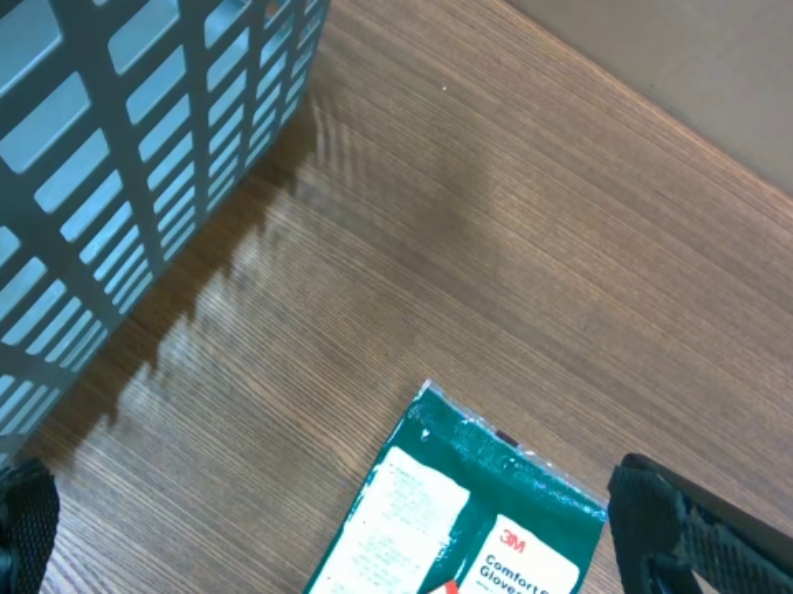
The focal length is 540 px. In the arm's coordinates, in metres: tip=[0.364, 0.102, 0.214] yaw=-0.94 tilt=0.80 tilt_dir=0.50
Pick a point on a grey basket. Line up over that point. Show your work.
Grey basket: at (40, 132)
Going straight down, the gripper lands at: (283, 483)
Error right in the picture ≈ -0.069 m
Error up in the picture ≈ 0.080 m
Picture right, in the arm's axes = (cos(yaw), sin(yaw)) = (cos(-0.94), sin(-0.94)) = (0.590, -0.808)
Picture up, in the arm's axes = (-sin(yaw), cos(yaw)) = (0.808, 0.590)
Move = error right × picture right + error up × picture up = -0.069 × (0.590, -0.808) + 0.080 × (0.808, 0.590) = (0.024, 0.103) m
New position = tip + move = (0.364, 0.102) + (0.024, 0.103) = (0.388, 0.205) m
Length of the move = √(0.024² + 0.103²) = 0.106 m
Already lined up (within 0.02 m)? 0.106 ≥ 0.02, so no
